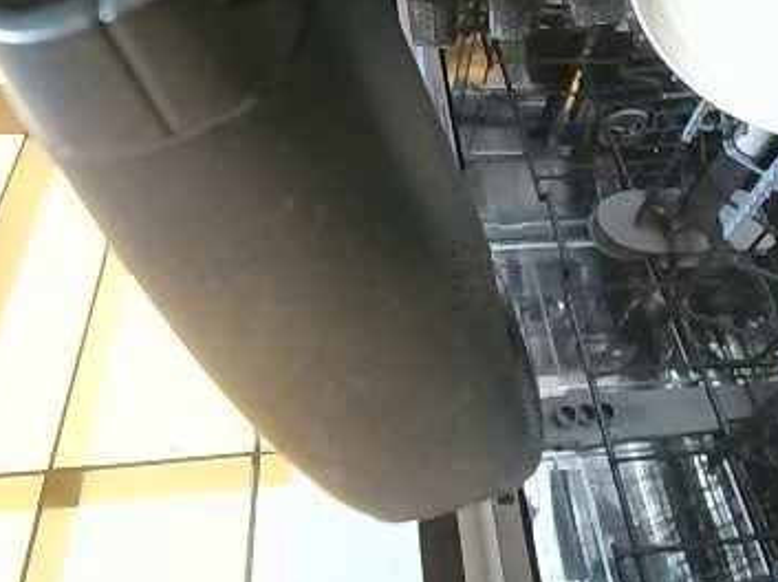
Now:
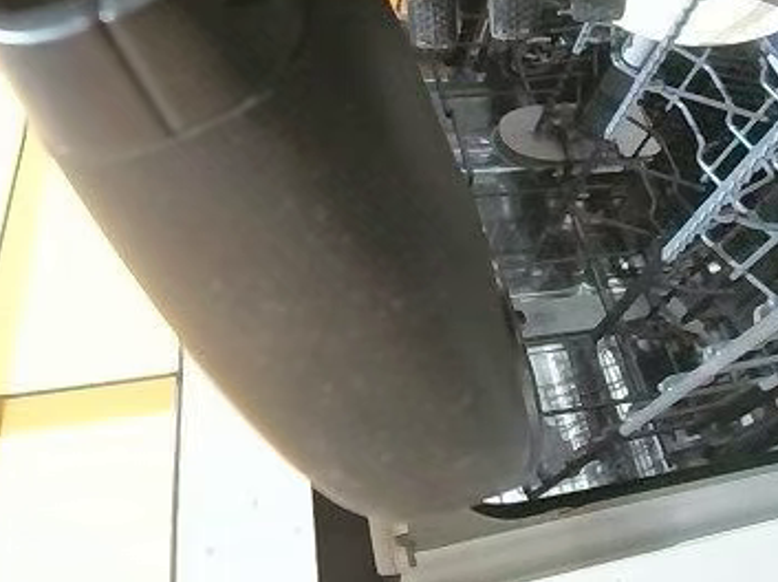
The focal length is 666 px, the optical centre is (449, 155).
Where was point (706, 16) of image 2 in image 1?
out of view
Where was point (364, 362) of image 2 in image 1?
on the gripper
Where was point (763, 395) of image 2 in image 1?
out of view
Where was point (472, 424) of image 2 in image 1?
on the gripper
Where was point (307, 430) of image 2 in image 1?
on the gripper
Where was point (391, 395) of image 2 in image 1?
on the gripper
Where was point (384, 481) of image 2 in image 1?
on the gripper
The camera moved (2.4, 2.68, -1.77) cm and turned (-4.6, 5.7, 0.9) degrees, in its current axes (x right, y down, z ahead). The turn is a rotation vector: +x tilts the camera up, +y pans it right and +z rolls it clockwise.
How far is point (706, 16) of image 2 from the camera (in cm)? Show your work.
Match in image 1: out of view, so can't triangulate
Estimated depth: about 39.4 cm
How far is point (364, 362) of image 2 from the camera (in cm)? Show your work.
Match in image 1: it moves with the camera, so can't triangulate
Estimated depth: about 6.2 cm
